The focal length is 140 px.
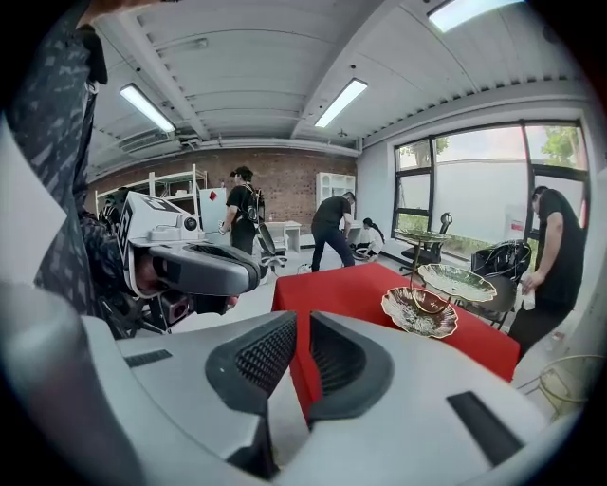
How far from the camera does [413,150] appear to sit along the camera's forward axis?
7.550 feet

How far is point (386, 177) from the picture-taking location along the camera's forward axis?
283.7cm

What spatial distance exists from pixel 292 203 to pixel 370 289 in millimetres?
3235

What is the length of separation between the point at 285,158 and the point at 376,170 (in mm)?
2239

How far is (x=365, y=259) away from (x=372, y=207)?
1393 millimetres

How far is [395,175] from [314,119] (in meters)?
2.20

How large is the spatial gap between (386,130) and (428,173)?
51.39 inches

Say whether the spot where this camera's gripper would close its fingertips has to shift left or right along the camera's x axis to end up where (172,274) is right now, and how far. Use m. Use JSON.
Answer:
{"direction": "left", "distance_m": 0.104}

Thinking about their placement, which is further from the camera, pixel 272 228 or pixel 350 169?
pixel 350 169

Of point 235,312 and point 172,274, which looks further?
point 235,312

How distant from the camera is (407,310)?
392 mm

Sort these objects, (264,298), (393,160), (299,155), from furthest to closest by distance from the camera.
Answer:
1. (299,155)
2. (393,160)
3. (264,298)

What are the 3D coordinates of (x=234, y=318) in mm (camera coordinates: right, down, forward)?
(-767, 860, 1417)

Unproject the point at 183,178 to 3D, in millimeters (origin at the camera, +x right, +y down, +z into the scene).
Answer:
(-2609, -1378, 2456)

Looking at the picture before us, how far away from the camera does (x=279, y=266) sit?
2.76m

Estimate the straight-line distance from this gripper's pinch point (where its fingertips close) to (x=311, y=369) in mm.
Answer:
284

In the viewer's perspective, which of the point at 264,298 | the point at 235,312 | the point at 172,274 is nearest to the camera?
the point at 172,274

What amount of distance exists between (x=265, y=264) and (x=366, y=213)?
9.303ft

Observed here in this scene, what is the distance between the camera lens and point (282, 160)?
323.0 cm

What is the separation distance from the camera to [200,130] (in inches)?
82.23

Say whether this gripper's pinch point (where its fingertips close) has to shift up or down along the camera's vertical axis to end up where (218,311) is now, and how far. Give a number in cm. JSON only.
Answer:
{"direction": "down", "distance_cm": 3.3}

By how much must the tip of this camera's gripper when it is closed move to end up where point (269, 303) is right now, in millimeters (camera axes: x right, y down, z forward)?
(-412, 721, 1604)

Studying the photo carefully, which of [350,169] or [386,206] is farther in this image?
[350,169]

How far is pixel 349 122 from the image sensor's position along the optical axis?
246.5 centimetres

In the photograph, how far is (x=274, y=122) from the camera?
2495 millimetres

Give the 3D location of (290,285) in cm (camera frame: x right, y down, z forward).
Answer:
(-5.5, 19.4, 62.7)

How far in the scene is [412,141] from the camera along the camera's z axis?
223.9 cm
